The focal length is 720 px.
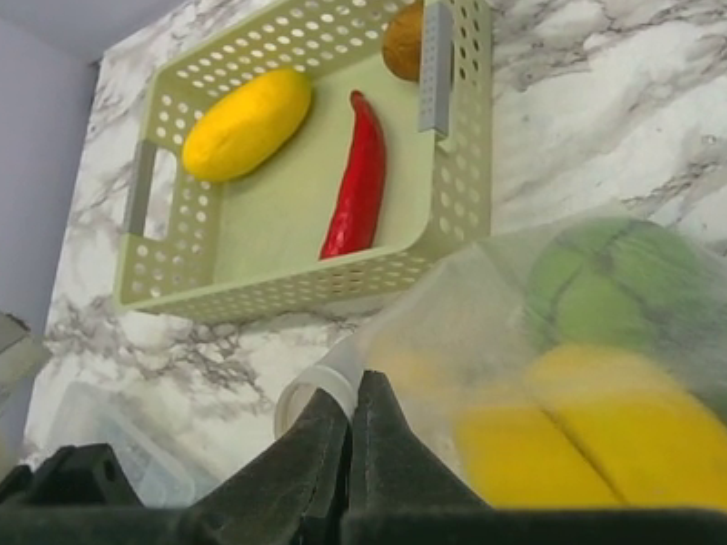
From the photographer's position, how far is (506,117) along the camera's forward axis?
452 mm

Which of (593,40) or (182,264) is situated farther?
(182,264)

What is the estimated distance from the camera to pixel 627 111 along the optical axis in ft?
1.304

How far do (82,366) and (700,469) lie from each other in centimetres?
64.2

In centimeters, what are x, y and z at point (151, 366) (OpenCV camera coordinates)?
(-18.6, 8.3, 63.2)

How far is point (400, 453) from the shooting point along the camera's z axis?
0.317 feet

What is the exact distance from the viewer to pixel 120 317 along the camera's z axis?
0.689 m

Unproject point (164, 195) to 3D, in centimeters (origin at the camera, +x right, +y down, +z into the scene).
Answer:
(-19.1, -7.4, 69.6)

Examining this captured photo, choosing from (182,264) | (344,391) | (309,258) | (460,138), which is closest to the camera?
(344,391)

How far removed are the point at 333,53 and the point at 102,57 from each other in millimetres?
487

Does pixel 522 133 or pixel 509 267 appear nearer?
pixel 509 267

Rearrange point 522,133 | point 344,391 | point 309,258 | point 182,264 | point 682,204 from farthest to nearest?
1. point 182,264
2. point 309,258
3. point 522,133
4. point 682,204
5. point 344,391

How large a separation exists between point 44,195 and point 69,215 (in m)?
0.069

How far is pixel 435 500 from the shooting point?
0.261 ft

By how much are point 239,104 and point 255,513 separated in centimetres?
50.7

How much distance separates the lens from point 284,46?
546 mm

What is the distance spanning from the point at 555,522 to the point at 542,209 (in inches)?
15.66

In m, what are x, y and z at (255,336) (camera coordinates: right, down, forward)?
(-0.083, 0.050, 0.551)

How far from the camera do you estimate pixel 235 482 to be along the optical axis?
8.8 cm

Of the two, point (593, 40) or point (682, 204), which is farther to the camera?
point (593, 40)

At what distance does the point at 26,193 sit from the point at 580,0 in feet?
2.203

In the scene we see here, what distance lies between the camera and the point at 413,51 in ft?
1.511

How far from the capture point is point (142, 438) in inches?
21.78
